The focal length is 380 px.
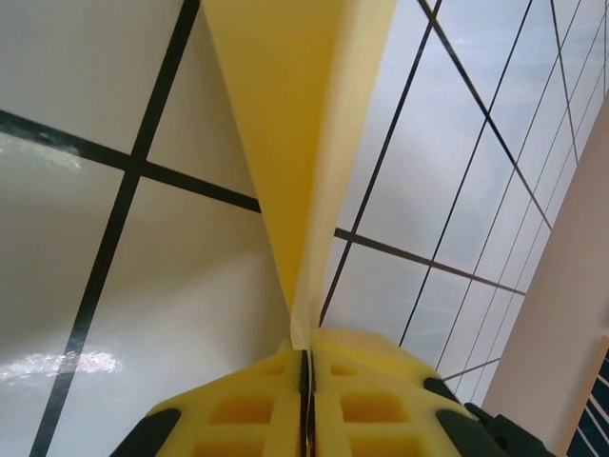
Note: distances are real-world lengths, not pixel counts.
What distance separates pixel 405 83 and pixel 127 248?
0.129 m

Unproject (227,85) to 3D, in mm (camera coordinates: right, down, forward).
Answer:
(-20, -39, 101)

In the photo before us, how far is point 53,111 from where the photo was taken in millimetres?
75

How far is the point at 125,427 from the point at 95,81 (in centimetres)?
9.4

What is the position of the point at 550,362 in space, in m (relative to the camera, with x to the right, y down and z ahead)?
(0.371, 0.197, 0.558)

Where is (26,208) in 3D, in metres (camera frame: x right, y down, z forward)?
(-0.056, -0.005, 0.076)

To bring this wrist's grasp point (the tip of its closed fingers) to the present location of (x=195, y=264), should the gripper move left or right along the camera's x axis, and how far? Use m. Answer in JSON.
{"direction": "left", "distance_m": 0.033}

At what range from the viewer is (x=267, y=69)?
108 millimetres

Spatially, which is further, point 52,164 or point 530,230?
point 530,230

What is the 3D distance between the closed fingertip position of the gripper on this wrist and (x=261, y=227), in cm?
5.0

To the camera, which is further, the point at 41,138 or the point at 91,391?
the point at 91,391

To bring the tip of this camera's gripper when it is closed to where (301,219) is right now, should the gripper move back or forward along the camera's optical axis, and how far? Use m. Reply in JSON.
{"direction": "forward", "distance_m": 0.035}

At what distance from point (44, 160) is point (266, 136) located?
0.193 feet

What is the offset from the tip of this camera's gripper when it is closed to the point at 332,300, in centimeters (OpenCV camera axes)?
(1.2, -0.3, 7.5)

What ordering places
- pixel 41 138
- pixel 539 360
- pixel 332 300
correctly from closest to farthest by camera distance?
pixel 41 138 → pixel 332 300 → pixel 539 360

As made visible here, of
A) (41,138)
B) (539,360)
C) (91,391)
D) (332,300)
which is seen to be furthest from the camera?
(539,360)

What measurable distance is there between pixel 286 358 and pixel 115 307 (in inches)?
1.85

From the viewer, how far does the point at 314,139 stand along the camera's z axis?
0.126 metres

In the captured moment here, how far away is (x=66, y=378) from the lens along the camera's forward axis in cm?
9.2

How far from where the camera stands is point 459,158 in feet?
0.738

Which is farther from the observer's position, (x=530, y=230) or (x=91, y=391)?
(x=530, y=230)

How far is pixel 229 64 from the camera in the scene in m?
0.099

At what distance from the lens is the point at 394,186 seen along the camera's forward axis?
0.586ft

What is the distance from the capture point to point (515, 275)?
0.444m

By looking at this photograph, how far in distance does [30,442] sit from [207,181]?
0.078m

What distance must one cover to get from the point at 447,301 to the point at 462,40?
7.25 inches

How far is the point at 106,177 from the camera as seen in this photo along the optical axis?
0.280 feet
